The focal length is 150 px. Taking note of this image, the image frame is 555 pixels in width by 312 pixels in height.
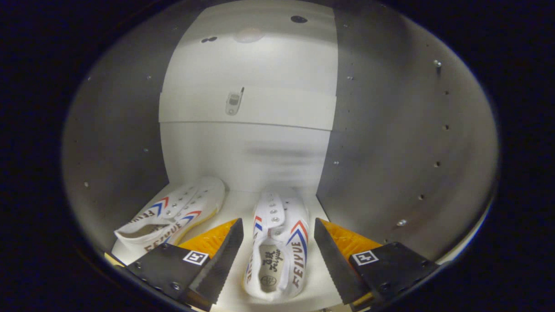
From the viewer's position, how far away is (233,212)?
23.3 centimetres

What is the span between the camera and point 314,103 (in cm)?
24.5

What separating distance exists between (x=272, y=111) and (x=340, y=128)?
119 millimetres

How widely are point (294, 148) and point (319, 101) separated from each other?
11.0 cm

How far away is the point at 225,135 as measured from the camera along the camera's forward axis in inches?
10.15

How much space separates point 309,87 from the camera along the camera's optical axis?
9.31 inches

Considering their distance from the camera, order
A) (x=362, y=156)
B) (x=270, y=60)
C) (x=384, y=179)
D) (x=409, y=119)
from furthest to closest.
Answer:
(x=270, y=60), (x=362, y=156), (x=384, y=179), (x=409, y=119)

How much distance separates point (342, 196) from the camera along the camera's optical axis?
0.643 feet

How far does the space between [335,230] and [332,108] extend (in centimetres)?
22.9

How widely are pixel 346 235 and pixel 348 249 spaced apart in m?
0.024

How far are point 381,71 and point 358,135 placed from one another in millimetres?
100

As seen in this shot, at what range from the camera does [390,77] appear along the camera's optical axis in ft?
0.309

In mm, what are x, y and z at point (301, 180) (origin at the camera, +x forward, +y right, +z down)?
(298, 49, 58)

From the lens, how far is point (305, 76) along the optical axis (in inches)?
9.03

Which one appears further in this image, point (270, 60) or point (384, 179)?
point (270, 60)

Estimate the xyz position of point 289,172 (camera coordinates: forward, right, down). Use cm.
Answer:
(29.0, 2.4, 3.7)

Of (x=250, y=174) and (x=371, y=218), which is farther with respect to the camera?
(x=250, y=174)

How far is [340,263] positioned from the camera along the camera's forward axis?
0.064m

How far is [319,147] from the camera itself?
0.275 meters

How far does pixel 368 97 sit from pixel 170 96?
335 millimetres

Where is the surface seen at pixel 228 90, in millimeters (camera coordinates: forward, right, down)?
(230, -86, -132)

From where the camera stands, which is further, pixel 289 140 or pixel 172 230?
pixel 289 140

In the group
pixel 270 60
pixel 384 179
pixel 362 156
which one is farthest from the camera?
pixel 270 60
